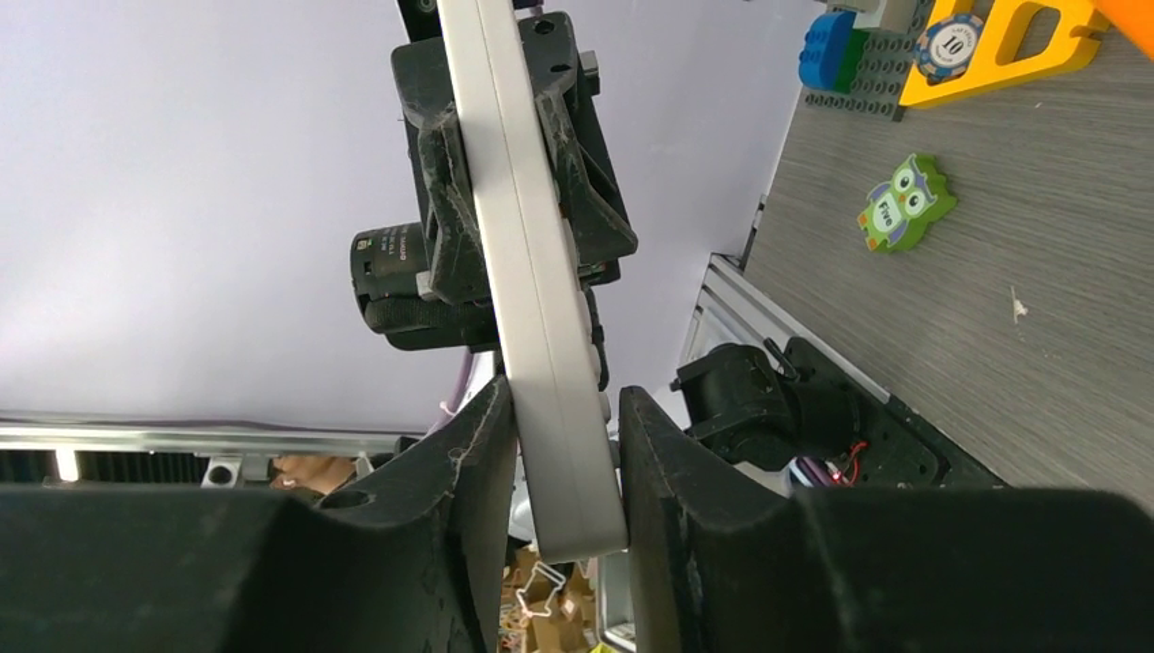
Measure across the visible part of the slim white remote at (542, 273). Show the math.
True size ≈ 2.0 cm
Edge pixels: (490, 283), (575, 267)
Size in the image = √((575 - 490)² + (283 - 267)²) = 86 px
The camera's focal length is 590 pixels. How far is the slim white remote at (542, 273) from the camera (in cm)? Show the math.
Distance = focal length × true size / size in the image = 590 × 2.0 / 86 = 13.7 cm
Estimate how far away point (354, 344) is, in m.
0.698
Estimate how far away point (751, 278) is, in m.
0.665
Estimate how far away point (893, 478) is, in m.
0.438
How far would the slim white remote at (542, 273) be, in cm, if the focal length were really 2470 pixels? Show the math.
Distance = focal length × true size / size in the image = 2470 × 2.0 / 86 = 57.4 cm
